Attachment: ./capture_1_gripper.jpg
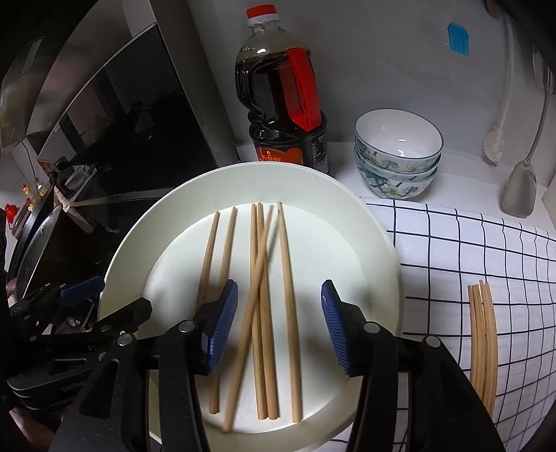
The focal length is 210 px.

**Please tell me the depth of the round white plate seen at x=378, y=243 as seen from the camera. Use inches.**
6.2 inches.

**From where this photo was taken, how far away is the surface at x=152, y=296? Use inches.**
8.8 inches.

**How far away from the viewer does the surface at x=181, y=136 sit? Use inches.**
10.9 inches.

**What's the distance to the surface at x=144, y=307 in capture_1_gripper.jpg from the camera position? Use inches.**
5.0 inches.

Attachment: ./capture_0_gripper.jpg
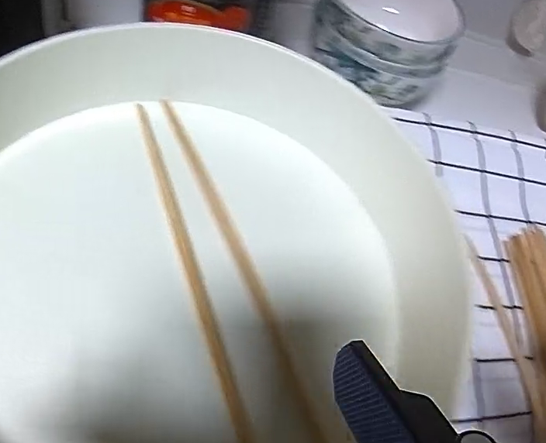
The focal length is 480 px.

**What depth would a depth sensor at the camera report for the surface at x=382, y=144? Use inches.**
10.7 inches.

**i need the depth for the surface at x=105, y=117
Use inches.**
11.3 inches.

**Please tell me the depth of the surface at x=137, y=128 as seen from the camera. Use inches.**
11.3 inches.

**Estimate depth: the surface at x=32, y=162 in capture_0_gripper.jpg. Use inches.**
10.1 inches.

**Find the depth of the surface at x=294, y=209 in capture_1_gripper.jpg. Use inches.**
10.0 inches.

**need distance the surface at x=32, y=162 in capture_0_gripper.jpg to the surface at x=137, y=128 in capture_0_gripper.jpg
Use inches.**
2.7 inches.

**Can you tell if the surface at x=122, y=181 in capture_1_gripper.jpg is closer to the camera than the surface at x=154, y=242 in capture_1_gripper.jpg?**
No.

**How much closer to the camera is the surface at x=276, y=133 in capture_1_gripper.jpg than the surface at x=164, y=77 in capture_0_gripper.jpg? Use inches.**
2.6 inches.

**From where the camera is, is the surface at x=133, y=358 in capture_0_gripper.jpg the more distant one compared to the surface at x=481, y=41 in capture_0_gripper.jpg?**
No.

